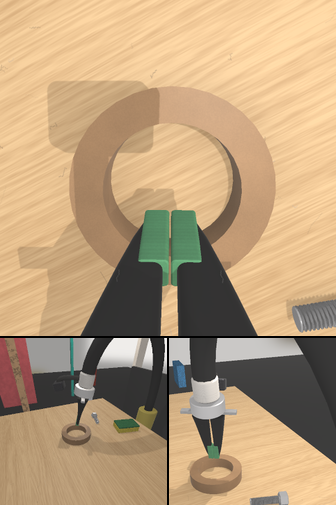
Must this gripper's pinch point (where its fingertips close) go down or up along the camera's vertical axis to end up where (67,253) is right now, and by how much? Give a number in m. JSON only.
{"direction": "down", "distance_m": 0.033}

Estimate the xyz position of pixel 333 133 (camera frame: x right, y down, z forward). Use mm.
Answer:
(99, -21, 184)

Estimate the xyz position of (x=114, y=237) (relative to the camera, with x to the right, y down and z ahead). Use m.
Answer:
(-0.030, 0.039, 0.173)

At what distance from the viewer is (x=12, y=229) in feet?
0.651

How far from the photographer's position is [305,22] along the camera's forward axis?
170mm

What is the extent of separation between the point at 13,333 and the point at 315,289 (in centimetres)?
21.1

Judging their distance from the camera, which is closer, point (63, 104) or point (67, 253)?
point (63, 104)

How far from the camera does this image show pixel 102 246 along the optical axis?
17.4cm

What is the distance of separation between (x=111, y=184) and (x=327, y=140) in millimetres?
134

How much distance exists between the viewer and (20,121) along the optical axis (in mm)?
183

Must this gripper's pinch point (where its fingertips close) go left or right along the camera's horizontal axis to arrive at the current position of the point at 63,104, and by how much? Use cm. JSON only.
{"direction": "left", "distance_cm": 6.3}

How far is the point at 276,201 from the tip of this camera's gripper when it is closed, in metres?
0.088

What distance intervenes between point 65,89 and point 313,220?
0.569 ft

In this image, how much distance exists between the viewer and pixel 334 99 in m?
0.179

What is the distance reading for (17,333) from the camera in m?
0.215

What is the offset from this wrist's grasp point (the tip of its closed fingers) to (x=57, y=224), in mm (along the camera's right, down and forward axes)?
(-72, 13, 60)

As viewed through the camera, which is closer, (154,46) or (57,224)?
(154,46)

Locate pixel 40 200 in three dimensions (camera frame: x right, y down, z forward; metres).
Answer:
(-0.081, 0.021, 0.194)

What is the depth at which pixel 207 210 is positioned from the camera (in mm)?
195

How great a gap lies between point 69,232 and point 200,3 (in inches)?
6.24

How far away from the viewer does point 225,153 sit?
18.7 centimetres

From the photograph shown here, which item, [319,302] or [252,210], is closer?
[252,210]

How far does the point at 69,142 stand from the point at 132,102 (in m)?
0.054

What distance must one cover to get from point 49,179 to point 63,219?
28mm

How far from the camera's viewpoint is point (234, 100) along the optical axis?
18.0cm
